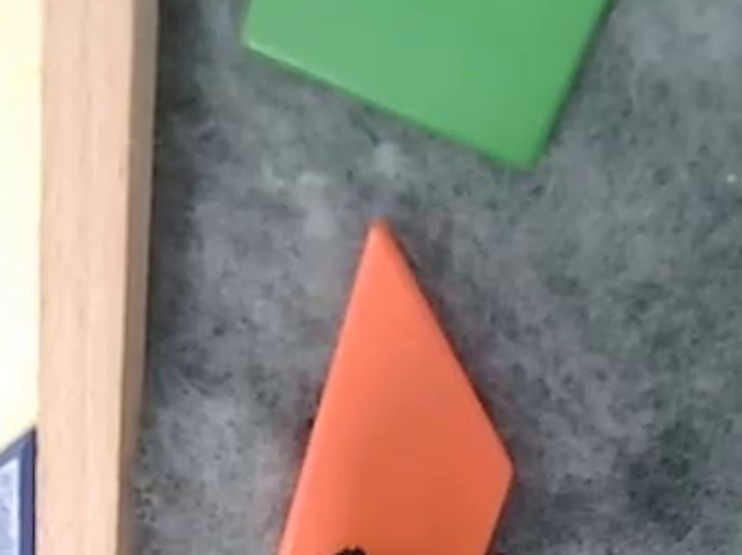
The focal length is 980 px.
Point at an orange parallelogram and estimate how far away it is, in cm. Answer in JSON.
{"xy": [392, 455], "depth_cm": 12.6}
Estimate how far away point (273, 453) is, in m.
0.134
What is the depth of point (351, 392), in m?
0.124
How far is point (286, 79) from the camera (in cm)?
11.8
